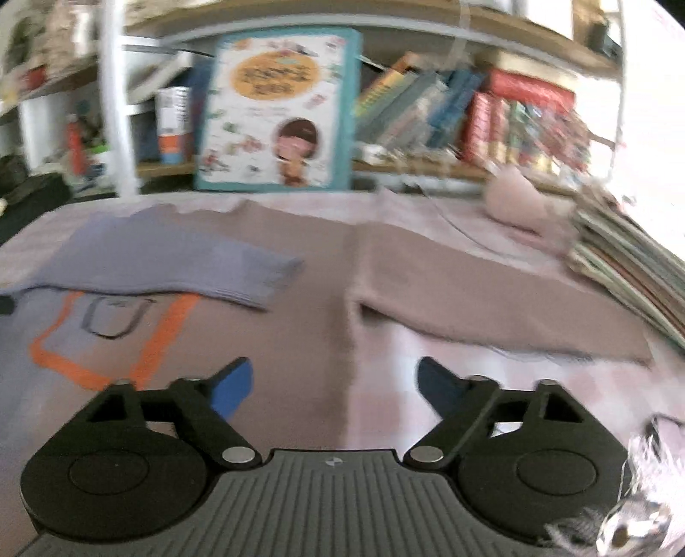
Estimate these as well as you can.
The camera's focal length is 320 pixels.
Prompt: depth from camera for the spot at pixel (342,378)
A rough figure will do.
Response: ~7 in

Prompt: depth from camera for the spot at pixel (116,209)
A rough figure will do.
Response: ~17 in

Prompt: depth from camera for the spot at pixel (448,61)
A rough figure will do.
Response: ~18 in

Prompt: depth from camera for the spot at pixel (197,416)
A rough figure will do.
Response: ~3 in

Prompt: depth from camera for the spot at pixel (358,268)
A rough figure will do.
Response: ~10 in

